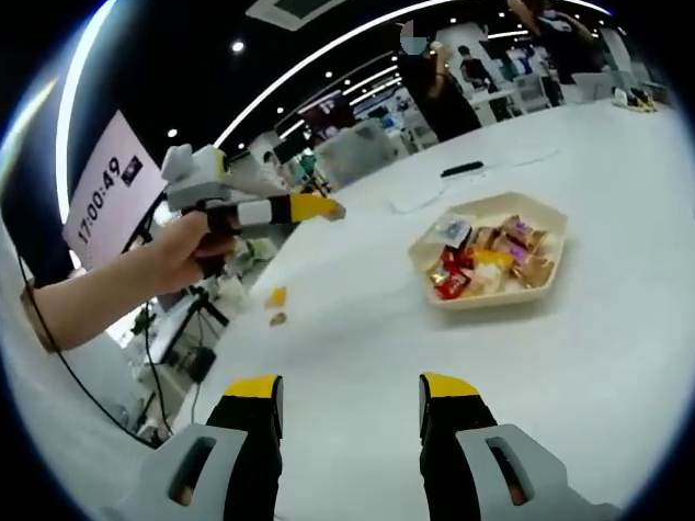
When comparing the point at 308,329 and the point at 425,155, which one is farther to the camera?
the point at 425,155

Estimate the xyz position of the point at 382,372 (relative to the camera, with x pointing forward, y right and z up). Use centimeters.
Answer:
(21.8, 3.5, -11.5)

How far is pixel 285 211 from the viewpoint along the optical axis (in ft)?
0.70

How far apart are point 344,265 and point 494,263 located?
0.971 ft

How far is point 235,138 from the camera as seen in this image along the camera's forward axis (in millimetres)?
4574

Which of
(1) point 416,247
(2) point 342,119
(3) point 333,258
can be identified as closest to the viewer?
(1) point 416,247

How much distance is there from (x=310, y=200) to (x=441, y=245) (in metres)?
0.19

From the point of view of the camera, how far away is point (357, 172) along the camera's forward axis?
1337 millimetres

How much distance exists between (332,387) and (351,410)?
0.04m

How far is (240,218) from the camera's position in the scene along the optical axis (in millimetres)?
197

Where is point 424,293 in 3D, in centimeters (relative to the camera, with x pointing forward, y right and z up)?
(27.6, 9.6, -4.1)

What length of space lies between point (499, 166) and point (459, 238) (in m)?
0.32

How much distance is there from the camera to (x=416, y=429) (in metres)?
0.15

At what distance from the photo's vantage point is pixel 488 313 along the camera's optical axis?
0.20 metres

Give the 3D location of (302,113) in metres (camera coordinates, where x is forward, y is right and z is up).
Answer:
(2.366, -0.554, 1.783)

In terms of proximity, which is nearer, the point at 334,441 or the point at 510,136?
the point at 334,441

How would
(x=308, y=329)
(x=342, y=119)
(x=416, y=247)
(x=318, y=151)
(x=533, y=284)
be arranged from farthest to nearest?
1. (x=342, y=119)
2. (x=318, y=151)
3. (x=308, y=329)
4. (x=416, y=247)
5. (x=533, y=284)

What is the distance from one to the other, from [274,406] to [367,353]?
18.8cm

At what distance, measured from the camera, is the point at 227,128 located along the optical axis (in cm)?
343.4

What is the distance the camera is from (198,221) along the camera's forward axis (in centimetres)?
18.9

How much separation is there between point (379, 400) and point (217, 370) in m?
0.40

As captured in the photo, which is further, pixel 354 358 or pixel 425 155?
pixel 425 155

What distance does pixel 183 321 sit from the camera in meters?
0.55
